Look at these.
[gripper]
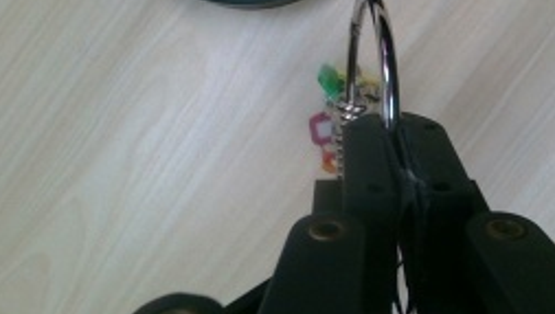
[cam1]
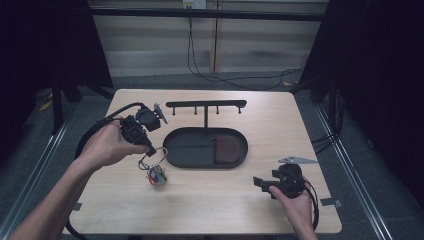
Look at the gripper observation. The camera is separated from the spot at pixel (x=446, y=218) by 7.7 cm.
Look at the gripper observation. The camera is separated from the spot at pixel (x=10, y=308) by 33.4 cm.
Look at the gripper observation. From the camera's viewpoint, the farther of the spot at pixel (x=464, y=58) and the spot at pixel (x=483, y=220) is the spot at pixel (x=464, y=58).
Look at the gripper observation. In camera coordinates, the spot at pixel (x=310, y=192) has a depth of 29.2 cm.
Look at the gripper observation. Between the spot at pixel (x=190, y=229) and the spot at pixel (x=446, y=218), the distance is 24.7 cm.
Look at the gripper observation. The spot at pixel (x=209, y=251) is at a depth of 30.9 cm.
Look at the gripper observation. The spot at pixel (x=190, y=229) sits 30.8 cm from the camera.
